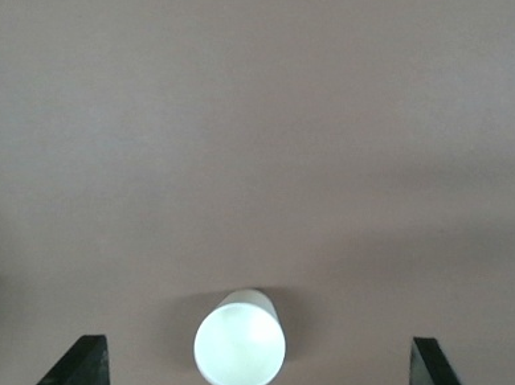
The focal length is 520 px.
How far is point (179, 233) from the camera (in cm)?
50.9
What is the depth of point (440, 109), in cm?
51.7
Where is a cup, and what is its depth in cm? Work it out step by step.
Position in the image: (238, 347)
Edge pixels: (207, 380), (274, 313)
Span in pixels = √((274 − 207)² + (380 − 313)²) = 95 px
Physical span ≈ 7.9 cm
Distance from the camera = focal length × physical span / span in pixels = 520 × 7.9 / 95 = 43.2 cm
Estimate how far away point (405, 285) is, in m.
0.523
